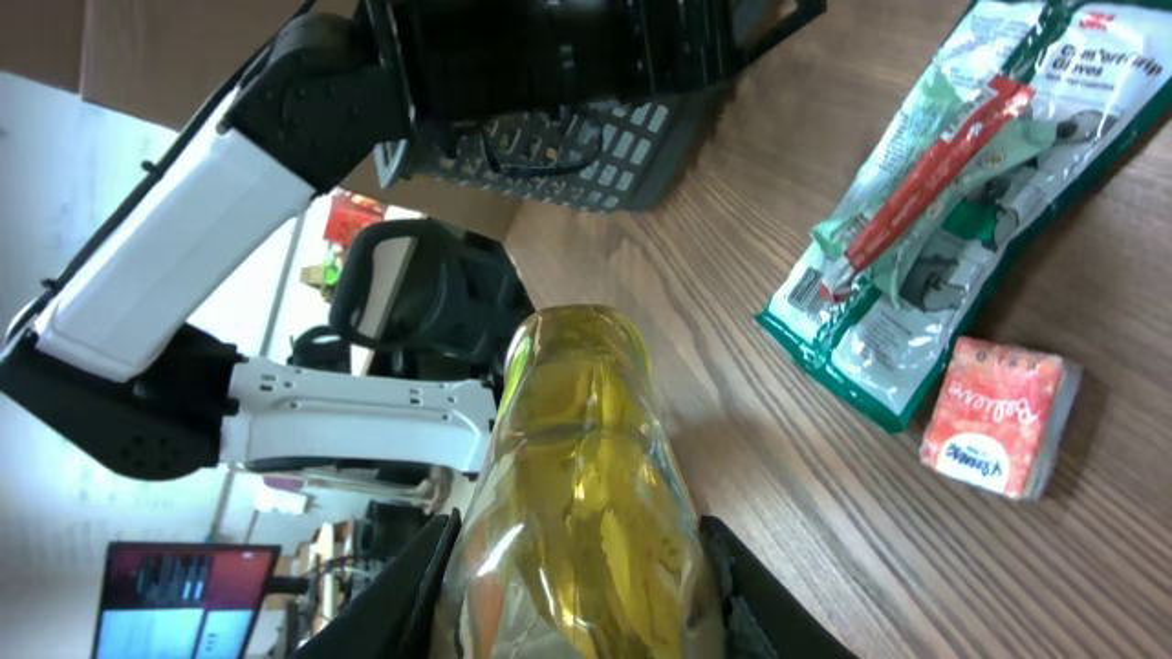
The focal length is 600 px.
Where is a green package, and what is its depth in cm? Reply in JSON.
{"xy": [1085, 52], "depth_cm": 31.2}
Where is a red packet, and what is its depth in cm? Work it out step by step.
Position in the image: (1011, 385)
Edge pixels: (977, 486), (1023, 347)
Size in the image = sqrt((1023 - 977)^2 + (486 - 347)^2) = 146 px
Real size: about 7.4 cm
Distance from the camera = focal length * real size / size in the image = 600 * 7.4 / 146 = 30.4 cm
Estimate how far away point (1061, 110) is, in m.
0.318
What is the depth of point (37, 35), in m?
0.657
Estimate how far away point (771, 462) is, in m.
0.447
